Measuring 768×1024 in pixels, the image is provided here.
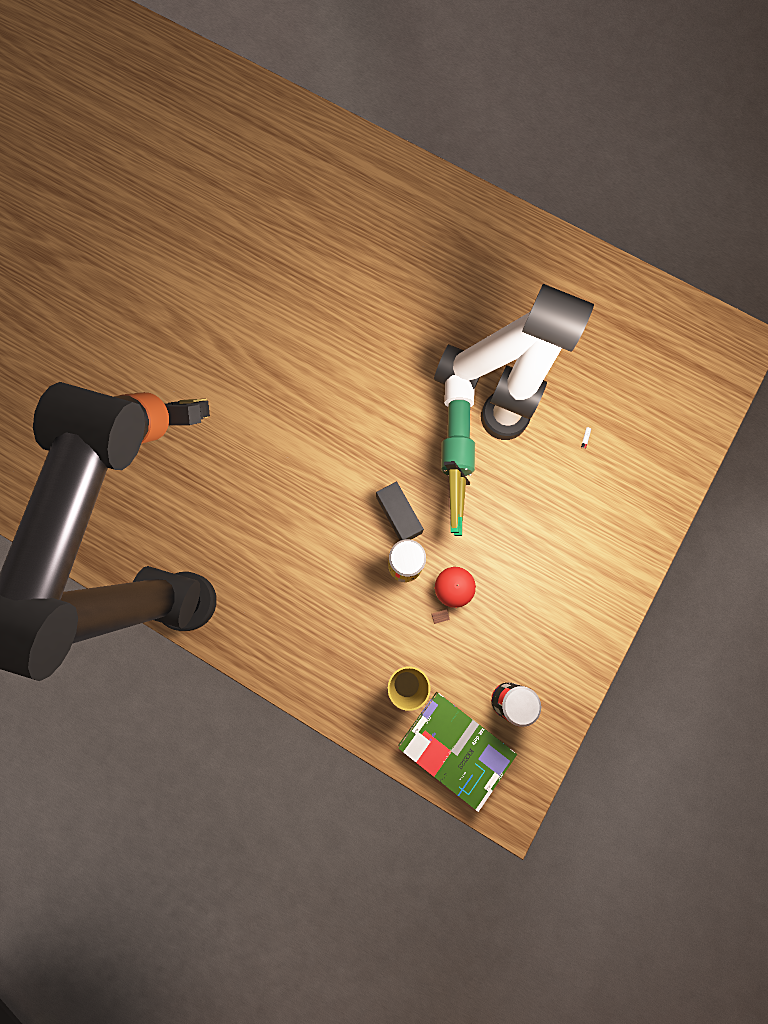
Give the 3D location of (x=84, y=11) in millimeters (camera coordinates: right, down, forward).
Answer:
(-706, -1179, 1509)

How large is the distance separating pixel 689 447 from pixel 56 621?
1178mm

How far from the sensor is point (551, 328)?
92.9 cm

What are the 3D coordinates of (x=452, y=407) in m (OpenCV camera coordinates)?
(0.130, -0.198, 1.214)

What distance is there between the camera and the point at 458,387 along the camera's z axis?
3.972 ft

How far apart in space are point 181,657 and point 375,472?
0.97 meters

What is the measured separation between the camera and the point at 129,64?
1.48 meters

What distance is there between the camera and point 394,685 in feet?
3.93

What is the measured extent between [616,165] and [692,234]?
0.36 meters

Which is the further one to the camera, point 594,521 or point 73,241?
point 73,241

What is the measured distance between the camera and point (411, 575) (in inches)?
44.45

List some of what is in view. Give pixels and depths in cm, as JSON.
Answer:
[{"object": "cup", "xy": [409, 688], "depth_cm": 120.2}, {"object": "book", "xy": [457, 751], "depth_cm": 115.1}]

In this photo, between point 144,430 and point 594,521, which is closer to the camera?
point 144,430

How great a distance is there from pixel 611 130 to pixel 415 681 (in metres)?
2.09

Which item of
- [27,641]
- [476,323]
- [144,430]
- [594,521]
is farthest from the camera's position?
[476,323]

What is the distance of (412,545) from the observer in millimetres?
1137

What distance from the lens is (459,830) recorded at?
1.79 meters

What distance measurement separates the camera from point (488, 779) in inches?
44.94
